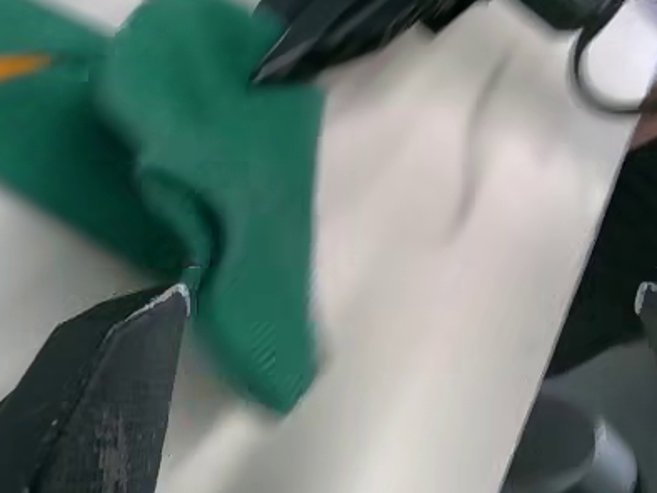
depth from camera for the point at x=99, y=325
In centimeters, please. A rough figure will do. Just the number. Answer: 8
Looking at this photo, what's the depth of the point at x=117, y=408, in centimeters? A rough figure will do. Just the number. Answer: 7
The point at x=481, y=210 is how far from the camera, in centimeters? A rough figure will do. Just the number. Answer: 29
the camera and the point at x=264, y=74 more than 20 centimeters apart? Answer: No.
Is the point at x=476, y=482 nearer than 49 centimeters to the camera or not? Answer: Yes.
